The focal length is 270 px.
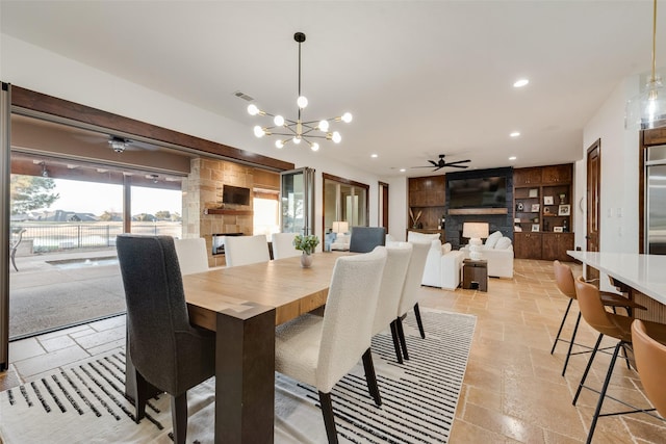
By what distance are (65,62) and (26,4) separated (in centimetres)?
73

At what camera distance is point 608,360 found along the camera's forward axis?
2.19 meters

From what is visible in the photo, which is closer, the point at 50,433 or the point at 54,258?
the point at 50,433

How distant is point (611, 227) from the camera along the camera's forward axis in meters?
3.27

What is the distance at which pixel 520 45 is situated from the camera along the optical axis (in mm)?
2311

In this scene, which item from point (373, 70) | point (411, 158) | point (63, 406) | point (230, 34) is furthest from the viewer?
point (411, 158)

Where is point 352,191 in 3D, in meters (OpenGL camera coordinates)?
(0.60, 0.94, -8.48)

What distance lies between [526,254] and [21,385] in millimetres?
9658

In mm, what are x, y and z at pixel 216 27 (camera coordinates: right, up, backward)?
(-909, 1524, -2137)

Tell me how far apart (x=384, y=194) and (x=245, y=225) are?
4.98 metres

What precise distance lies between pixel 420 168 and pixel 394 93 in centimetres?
513

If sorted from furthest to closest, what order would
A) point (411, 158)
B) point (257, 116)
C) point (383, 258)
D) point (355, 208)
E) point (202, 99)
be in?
point (355, 208) > point (411, 158) > point (257, 116) > point (202, 99) > point (383, 258)

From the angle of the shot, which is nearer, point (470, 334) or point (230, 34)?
point (230, 34)

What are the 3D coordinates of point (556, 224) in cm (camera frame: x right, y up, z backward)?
(631, -6, -772)

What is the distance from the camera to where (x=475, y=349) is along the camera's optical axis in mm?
2400

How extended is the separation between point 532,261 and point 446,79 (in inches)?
260

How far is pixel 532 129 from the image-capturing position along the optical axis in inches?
178

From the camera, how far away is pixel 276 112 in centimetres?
382

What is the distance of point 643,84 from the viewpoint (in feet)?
9.29

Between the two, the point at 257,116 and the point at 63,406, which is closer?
the point at 63,406

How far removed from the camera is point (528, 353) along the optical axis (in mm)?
2334

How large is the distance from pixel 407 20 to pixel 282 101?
1.83m

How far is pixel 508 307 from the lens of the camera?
357 cm
